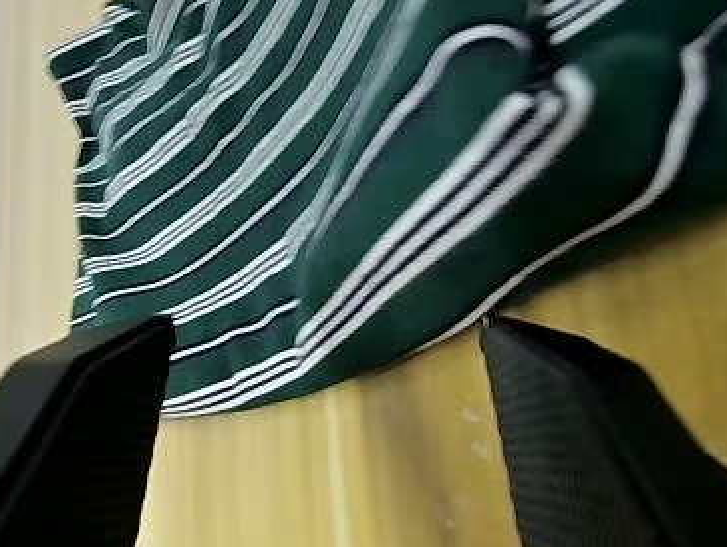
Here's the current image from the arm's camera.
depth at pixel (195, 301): 8.7 inches
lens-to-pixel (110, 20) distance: 11.9 inches
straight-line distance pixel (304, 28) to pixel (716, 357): 5.9 inches
